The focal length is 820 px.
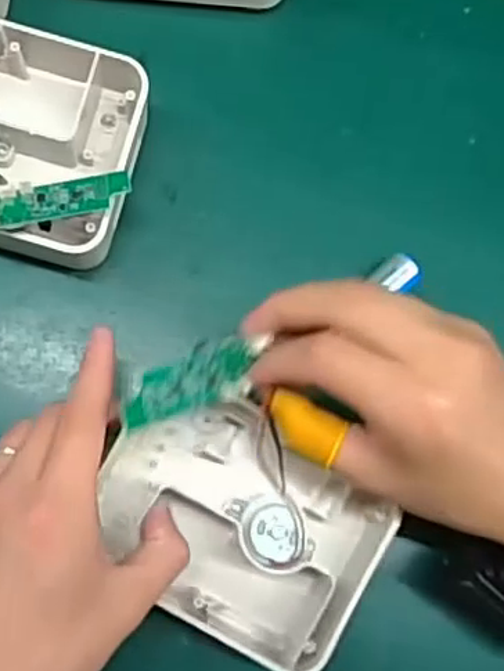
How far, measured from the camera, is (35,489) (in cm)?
31.3

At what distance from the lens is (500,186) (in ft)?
1.482

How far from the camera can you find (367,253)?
0.431 m

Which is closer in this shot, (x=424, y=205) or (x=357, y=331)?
(x=357, y=331)

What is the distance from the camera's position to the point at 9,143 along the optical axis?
16.01 inches

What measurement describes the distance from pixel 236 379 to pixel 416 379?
8.0 cm

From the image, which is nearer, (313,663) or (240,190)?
(313,663)

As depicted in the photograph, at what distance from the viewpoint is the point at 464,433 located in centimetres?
30.1

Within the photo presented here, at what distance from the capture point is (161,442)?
397 millimetres

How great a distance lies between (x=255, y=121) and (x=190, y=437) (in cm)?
17.2

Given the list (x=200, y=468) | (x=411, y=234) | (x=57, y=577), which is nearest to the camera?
(x=57, y=577)

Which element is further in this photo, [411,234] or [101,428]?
[411,234]

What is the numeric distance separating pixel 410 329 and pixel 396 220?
0.148 metres

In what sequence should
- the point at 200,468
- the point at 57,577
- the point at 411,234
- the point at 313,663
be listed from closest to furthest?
the point at 57,577
the point at 313,663
the point at 200,468
the point at 411,234

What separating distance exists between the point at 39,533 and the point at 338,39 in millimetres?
303

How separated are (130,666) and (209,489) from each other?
9.3 cm

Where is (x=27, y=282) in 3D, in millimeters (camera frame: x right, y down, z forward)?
(-114, -26, 410)

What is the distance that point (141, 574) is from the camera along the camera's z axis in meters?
0.328

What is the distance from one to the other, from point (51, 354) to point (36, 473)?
0.100m

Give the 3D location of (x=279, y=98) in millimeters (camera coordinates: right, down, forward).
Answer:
(13, -125, 445)

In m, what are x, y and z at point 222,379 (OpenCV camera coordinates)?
(-0.013, 0.019, 0.340)

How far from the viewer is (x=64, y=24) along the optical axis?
43.9cm

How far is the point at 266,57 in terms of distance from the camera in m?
0.447
